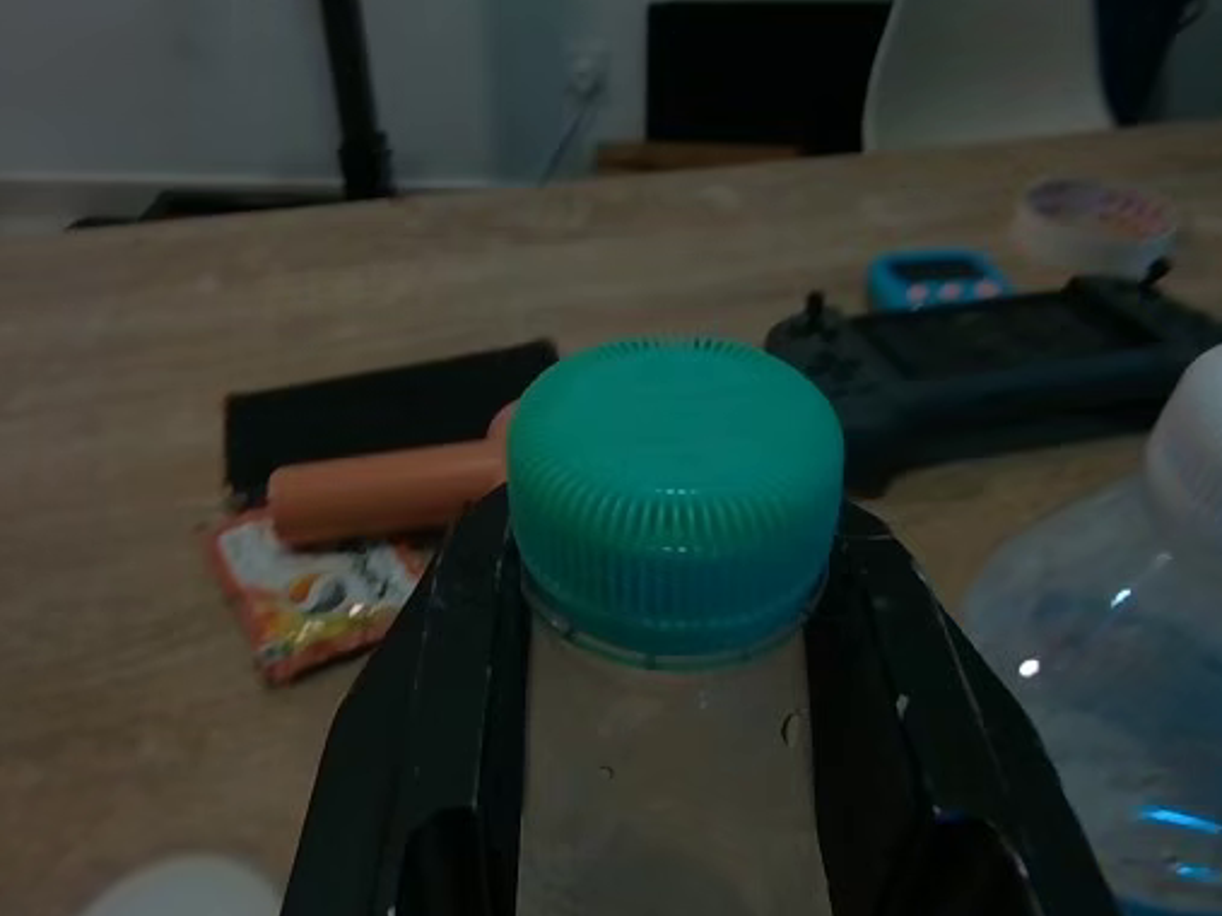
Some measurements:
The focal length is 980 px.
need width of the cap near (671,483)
Roughly 0.027 m.

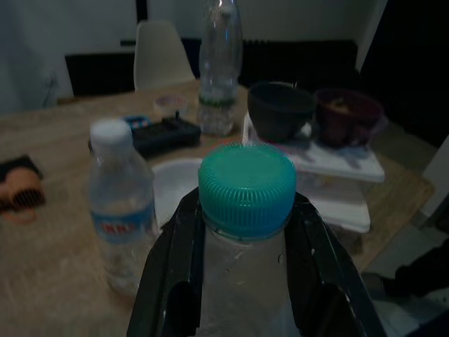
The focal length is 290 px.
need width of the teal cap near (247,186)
Roughly 0.026 m.

